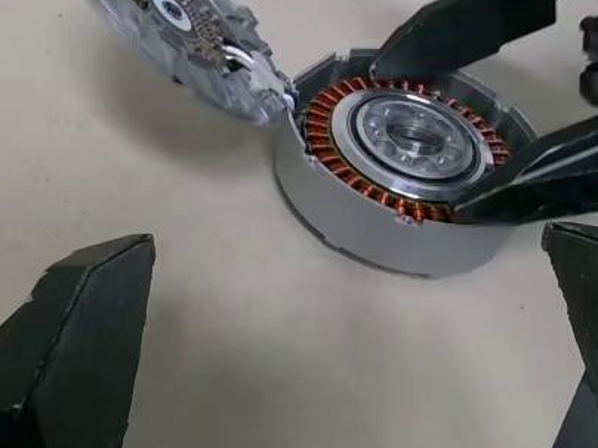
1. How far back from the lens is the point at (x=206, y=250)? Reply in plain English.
Roughly 183 mm from the viewpoint.
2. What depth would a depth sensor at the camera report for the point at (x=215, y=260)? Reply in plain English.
Close to 182 mm.
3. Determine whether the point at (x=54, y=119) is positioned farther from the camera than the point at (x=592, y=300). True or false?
true
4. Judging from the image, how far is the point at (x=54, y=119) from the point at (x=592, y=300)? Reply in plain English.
Estimated: 182 mm.
